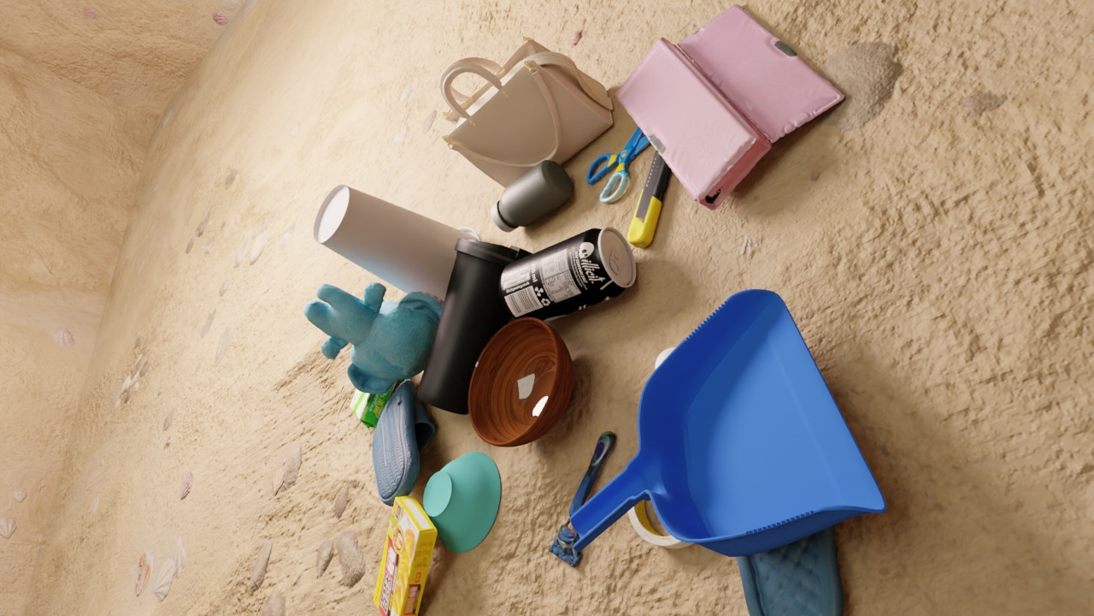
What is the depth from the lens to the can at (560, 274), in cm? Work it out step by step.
Opposite edges: (505, 302), (632, 251)
Actual span across the line of sight: about 15.6 cm
Apparent span = sqrt((632 - 505)^2 + (302 - 251)^2) = 137 px
Focal length: about 780 px
Depth = focal length * actual span / apparent span = 780 * 15.6 / 137 = 88.8 cm
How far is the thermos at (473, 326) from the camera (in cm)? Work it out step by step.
Opposite edges: (495, 244), (450, 412)
Actual span across the line of sight: about 22.1 cm
Apparent span = sqrt((495 - 450)^2 + (412 - 244)^2) = 174 px
Depth = focal length * actual span / apparent span = 780 * 22.1 / 174 = 99.1 cm
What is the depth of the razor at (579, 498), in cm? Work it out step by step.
Opposite edges: (616, 437), (561, 560)
Actual span across the line of sight: about 13.9 cm
Apparent span = sqrt((616 - 561)^2 + (560 - 437)^2) = 135 px
Depth = focal length * actual span / apparent span = 780 * 13.9 / 135 = 80.3 cm
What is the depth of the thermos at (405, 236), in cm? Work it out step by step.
Opposite edges: (315, 216), (453, 268)
Actual span across the line of sight: about 19.7 cm
Apparent span = sqrt((453 - 315)^2 + (268 - 216)^2) = 147 px
Depth = focal length * actual span / apparent span = 780 * 19.7 / 147 = 104.5 cm
